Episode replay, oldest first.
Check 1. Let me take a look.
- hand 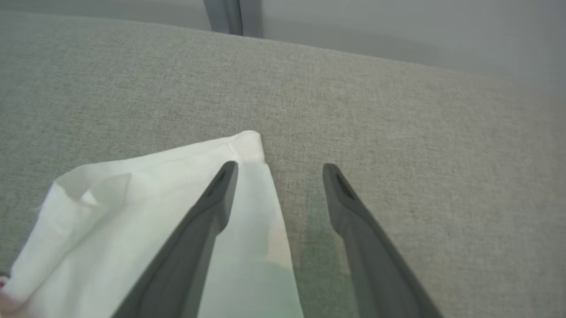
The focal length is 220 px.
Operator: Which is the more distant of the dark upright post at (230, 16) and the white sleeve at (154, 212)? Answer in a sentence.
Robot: Of the dark upright post at (230, 16) and the white sleeve at (154, 212), the one with the larger depth is the dark upright post.
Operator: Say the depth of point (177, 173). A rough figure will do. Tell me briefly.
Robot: Point (177, 173) sits 12 centimetres from the camera.
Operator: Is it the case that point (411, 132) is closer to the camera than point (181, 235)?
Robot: no
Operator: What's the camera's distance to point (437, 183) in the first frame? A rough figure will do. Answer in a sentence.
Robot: The distance from the camera to point (437, 183) in the first frame comes out to 13 centimetres.
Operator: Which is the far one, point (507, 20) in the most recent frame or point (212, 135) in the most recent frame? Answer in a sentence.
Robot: Ranking point (507, 20) in the most recent frame and point (212, 135) in the most recent frame by depth, the farther comes out as point (507, 20) in the most recent frame.
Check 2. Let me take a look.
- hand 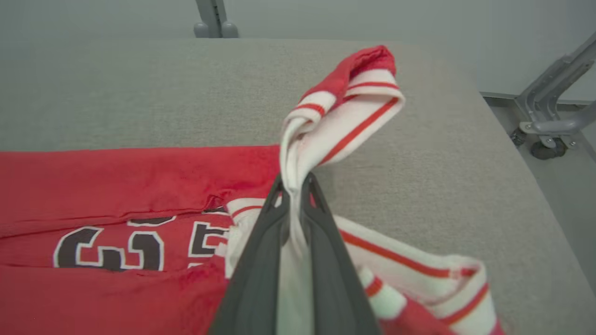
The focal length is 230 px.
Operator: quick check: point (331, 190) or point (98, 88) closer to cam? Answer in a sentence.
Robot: When point (331, 190) and point (98, 88) are compared by distance to the camera, the closer is point (331, 190).
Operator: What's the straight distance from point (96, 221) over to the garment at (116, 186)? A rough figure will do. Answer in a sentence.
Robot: Between point (96, 221) and the garment at (116, 186), the distance is 3 centimetres.
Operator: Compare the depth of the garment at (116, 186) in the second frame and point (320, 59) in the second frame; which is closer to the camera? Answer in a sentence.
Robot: Of point (320, 59) in the second frame and the garment at (116, 186) in the second frame, the one nearer the lens is the garment at (116, 186) in the second frame.
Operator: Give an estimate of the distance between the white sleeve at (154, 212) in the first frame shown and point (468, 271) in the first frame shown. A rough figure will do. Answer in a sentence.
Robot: The vector from the white sleeve at (154, 212) in the first frame shown to point (468, 271) in the first frame shown has a length of 18 centimetres.
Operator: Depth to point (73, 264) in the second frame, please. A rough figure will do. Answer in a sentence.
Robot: The depth at point (73, 264) in the second frame is 15 centimetres.
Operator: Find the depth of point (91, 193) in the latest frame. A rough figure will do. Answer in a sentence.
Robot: The camera is separated from point (91, 193) in the latest frame by 17 centimetres.
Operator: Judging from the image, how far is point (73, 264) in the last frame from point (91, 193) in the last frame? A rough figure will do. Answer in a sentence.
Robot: The vector from point (73, 264) in the last frame to point (91, 193) in the last frame has a length of 5 centimetres.
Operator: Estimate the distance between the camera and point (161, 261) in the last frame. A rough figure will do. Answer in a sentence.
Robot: Point (161, 261) in the last frame has a depth from the camera of 16 centimetres.
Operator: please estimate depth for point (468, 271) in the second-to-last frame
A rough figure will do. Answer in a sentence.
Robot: The distance from the camera to point (468, 271) in the second-to-last frame is 12 centimetres.
